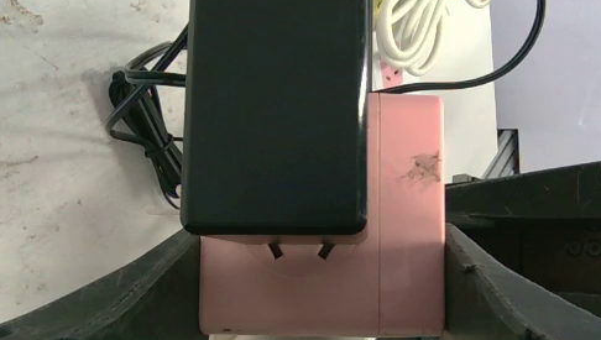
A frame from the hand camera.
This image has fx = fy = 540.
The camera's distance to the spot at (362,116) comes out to 8.6 cm.
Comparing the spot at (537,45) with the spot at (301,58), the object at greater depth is the spot at (537,45).
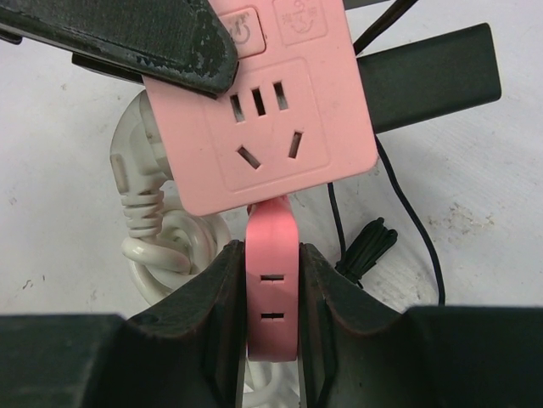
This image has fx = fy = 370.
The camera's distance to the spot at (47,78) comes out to 37.5 cm.
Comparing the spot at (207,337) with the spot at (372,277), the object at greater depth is the spot at (372,277).
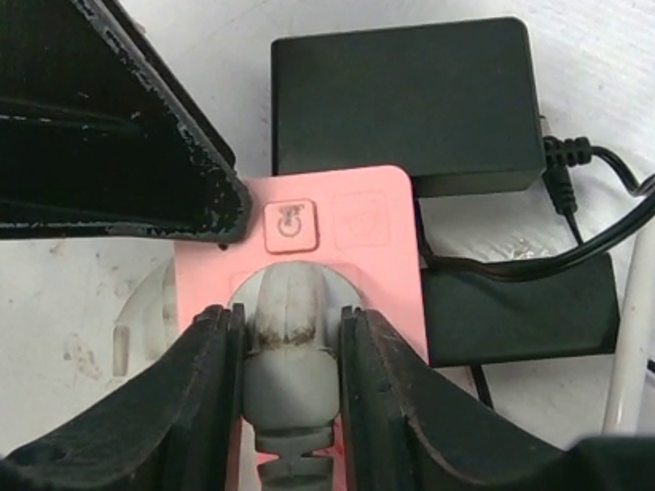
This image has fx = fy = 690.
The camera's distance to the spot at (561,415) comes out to 21.3 cm.
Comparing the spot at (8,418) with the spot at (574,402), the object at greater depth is the spot at (8,418).
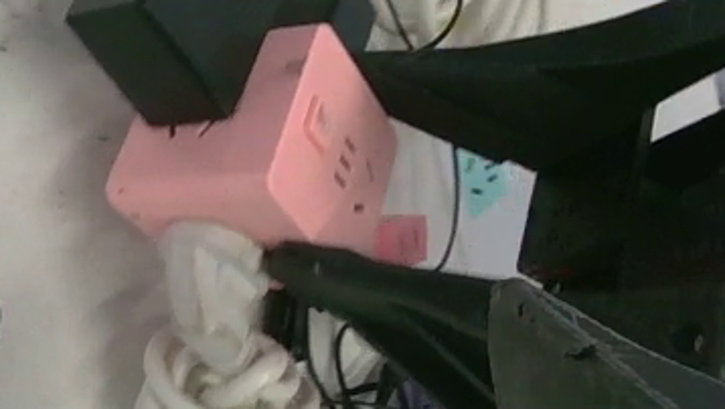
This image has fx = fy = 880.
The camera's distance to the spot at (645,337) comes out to 20.3 cm.
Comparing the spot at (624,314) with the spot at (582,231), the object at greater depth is the spot at (582,231).
